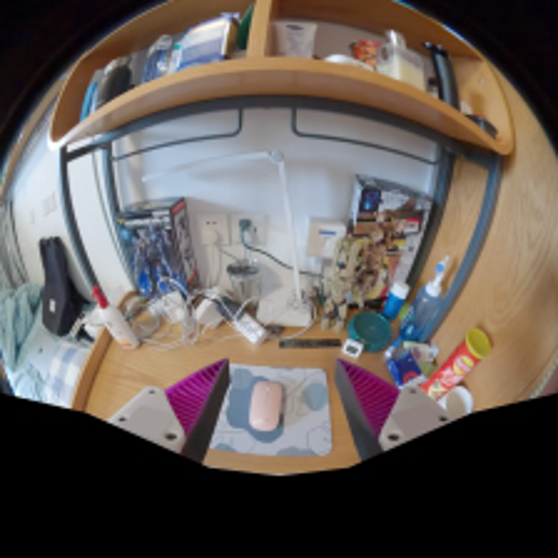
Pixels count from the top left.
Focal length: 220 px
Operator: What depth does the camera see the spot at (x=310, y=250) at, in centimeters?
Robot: Looks like 53.9cm.
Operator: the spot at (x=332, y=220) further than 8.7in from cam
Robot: yes
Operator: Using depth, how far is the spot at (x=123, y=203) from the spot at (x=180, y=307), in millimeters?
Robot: Best guess: 375mm.
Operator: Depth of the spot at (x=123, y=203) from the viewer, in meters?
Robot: It's 0.506m away.
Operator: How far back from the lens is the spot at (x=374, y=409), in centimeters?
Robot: About 8.5cm.
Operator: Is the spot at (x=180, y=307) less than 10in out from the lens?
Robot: no
